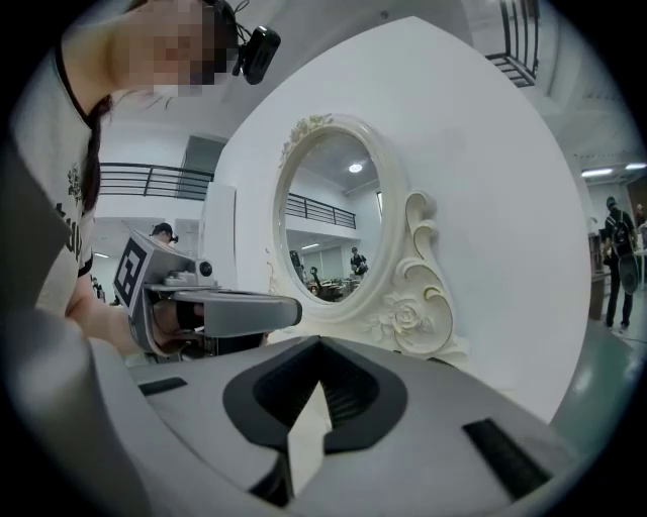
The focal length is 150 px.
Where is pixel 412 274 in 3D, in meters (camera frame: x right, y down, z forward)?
(0.157, 0.026, 0.248)

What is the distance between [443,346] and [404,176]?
316mm

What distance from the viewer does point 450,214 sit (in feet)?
0.696

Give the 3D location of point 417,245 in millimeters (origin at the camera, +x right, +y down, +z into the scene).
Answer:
(162, -24, 243)

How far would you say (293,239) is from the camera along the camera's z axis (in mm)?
577

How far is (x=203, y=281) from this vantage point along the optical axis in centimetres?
14.3

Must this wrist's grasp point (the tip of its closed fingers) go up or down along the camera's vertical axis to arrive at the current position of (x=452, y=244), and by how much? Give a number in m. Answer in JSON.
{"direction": "up", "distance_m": 0.078}

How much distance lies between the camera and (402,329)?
0.807 feet

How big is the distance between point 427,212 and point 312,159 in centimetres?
43.7

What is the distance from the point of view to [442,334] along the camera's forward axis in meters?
0.208

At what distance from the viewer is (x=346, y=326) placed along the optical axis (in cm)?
36.7

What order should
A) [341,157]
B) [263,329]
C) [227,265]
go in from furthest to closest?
[227,265] → [341,157] → [263,329]

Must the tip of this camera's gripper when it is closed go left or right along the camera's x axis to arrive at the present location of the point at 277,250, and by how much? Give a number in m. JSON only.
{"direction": "left", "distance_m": 0.180}

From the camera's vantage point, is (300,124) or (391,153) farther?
(300,124)

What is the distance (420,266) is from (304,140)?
21.23 inches

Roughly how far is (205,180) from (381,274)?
20.758 ft

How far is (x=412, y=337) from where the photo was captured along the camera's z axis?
0.802 ft

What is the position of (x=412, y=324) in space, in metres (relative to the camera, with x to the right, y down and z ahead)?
(0.154, 0.114, 0.232)

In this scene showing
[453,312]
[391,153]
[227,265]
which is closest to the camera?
[453,312]

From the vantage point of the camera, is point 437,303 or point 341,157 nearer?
point 437,303

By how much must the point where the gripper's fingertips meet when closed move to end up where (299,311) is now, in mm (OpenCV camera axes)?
(-14, -9, 16)

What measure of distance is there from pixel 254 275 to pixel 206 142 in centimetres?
652.1

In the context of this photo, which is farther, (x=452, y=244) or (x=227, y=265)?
(x=227, y=265)

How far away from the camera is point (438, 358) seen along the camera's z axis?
0.665ft

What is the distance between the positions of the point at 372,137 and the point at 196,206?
5245mm

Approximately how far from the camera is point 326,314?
1.316 ft

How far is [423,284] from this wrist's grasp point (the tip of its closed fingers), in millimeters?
221
